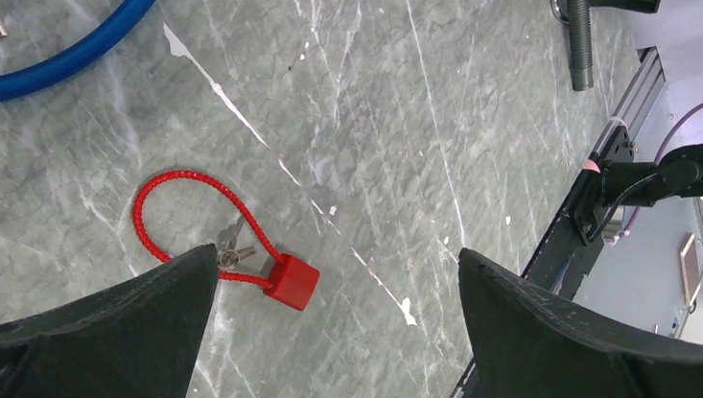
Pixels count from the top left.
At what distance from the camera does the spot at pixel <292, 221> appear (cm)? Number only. 32.1
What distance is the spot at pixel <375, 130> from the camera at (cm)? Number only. 36.3
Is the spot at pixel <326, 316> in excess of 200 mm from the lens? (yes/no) Yes
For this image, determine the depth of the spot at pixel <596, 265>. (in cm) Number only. 61.6
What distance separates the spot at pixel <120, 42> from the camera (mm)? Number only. 248
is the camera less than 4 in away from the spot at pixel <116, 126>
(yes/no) No
